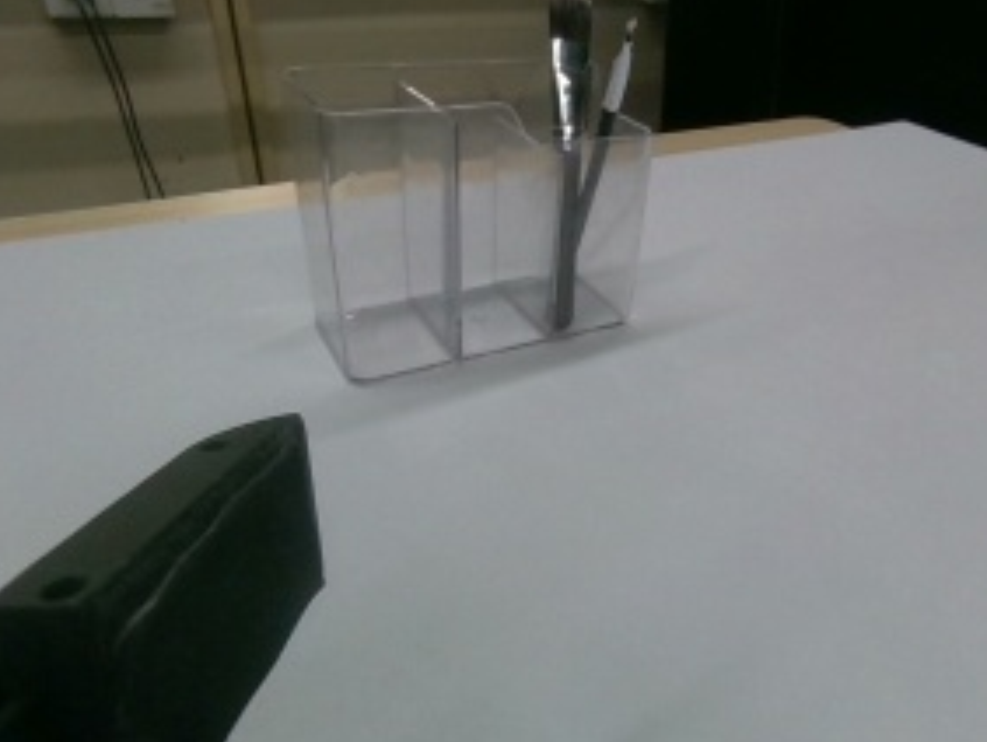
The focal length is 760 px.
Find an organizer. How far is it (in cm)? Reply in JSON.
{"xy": [425, 152], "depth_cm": 24.9}
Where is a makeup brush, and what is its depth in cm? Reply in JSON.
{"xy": [568, 8], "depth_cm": 31.1}
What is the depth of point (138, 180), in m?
1.297
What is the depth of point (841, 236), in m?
0.451
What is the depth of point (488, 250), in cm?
28.2
